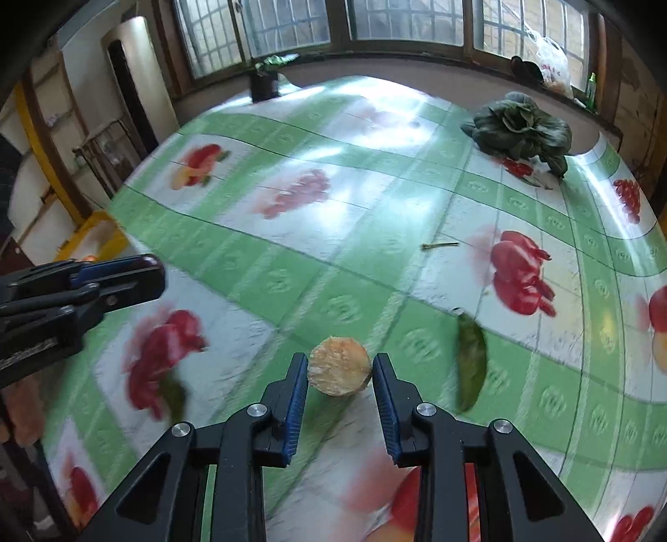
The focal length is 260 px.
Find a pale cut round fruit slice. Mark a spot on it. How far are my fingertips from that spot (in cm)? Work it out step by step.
Where the fingertips would meet: pixel (337, 367), depth: about 12.9 cm
Pale cut round fruit slice: pixel (339, 364), depth: about 11.6 cm
Ahead = object depth - fingertip depth = 11.6 - 12.9 = -1.3 cm
Right of the fingertips: about 0.1 cm
Down from the fingertips: about -0.5 cm
Straight-line distance = sqrt(ahead^2 + right^2 + down^2) = sqrt((-1.3)^2 + 0.1^2 + (-0.5)^2) = 1.4 cm
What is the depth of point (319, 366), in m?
0.116
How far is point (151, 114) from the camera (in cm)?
107.5
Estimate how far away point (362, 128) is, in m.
0.312
